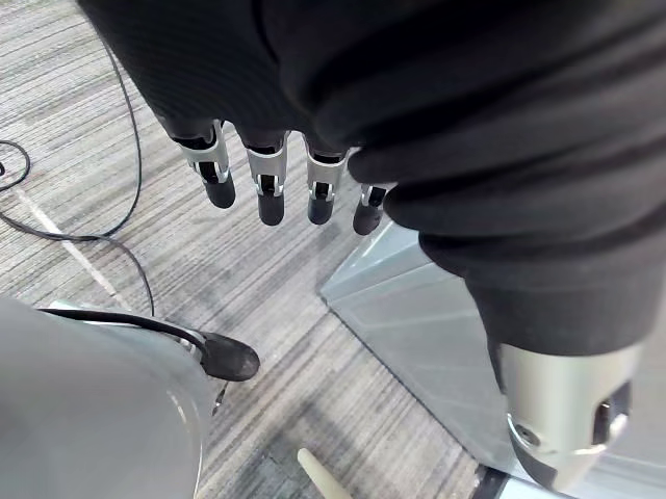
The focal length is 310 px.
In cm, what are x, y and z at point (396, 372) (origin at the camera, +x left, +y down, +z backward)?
(-10.6, 22.0, -61.2)

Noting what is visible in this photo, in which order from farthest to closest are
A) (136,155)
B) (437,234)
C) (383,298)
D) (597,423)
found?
(136,155), (383,298), (597,423), (437,234)

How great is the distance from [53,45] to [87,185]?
0.947 ft

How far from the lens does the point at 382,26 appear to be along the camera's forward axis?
4.2 cm

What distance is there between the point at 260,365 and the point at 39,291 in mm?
352

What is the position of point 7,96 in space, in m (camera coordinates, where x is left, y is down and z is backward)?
(0.566, -0.277, -0.518)

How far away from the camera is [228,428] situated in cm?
51.3

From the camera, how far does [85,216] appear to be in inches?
20.38

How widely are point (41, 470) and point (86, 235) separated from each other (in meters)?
0.519

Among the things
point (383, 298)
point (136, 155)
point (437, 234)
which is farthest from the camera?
point (136, 155)

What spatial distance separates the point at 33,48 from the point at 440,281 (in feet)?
2.638

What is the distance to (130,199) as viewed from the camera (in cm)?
54.8

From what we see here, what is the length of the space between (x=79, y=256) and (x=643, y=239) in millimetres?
649

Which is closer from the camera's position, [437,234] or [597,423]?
[437,234]

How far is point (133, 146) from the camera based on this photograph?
0.571 m

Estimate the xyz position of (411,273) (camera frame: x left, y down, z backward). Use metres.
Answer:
(-0.081, 0.017, -0.368)

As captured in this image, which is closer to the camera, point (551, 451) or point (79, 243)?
point (551, 451)

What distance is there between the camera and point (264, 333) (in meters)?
0.569

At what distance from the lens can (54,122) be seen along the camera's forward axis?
53.6cm

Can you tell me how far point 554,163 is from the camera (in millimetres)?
44

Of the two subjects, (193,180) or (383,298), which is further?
(193,180)

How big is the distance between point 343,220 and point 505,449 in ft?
1.666

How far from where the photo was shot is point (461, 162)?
4.8 cm
